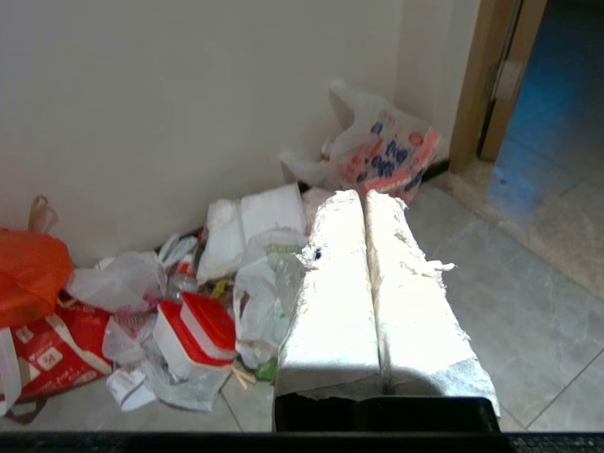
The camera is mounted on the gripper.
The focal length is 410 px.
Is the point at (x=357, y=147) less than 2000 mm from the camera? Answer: Yes
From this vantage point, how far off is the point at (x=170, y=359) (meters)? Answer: 0.772
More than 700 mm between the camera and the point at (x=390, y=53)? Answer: Yes
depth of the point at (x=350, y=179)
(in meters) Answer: 1.050
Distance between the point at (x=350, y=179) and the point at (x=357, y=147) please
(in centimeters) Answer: 9.4
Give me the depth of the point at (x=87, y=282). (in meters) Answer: 0.746
